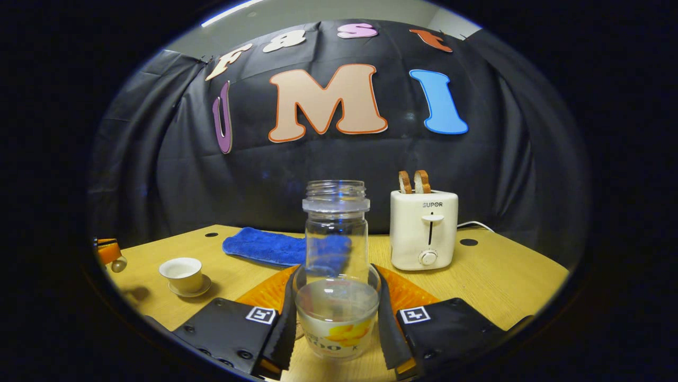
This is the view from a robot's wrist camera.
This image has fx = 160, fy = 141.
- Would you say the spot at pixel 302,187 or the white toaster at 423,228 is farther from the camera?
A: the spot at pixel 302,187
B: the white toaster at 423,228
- A: the spot at pixel 302,187
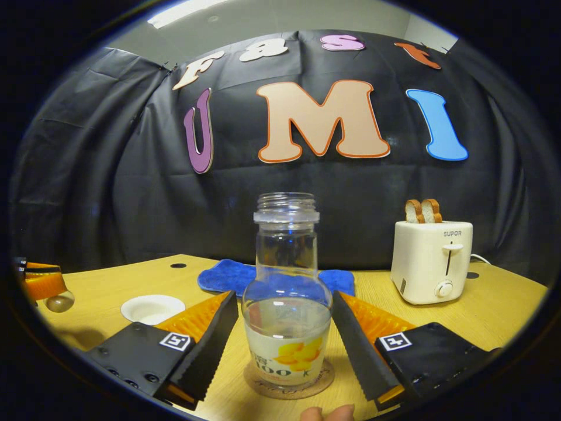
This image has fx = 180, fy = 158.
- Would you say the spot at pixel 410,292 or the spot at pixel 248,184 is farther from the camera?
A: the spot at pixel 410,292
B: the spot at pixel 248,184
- B: the spot at pixel 248,184
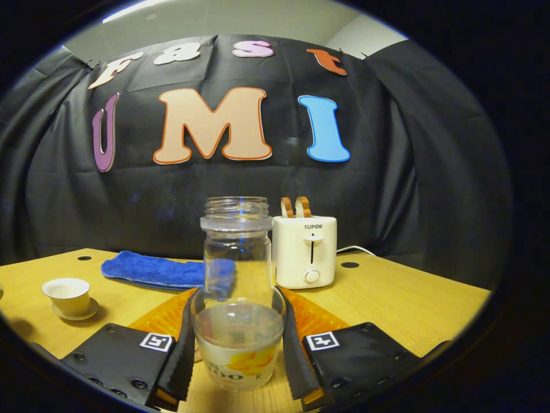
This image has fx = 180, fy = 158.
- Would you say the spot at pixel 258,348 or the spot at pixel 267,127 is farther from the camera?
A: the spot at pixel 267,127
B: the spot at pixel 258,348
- A: the spot at pixel 267,127
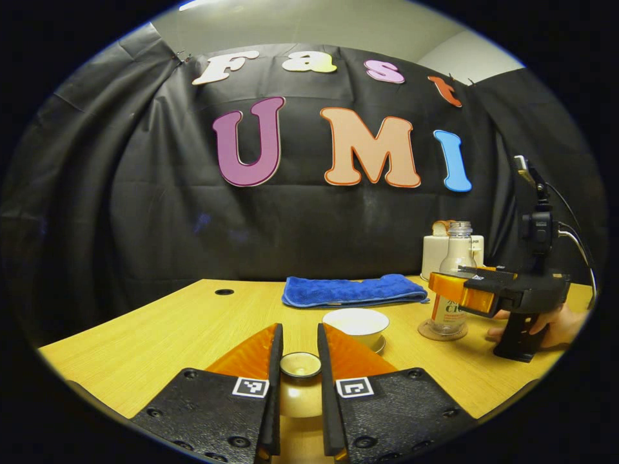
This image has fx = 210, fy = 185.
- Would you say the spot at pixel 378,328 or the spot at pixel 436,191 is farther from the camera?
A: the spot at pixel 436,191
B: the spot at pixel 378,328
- A: the spot at pixel 436,191
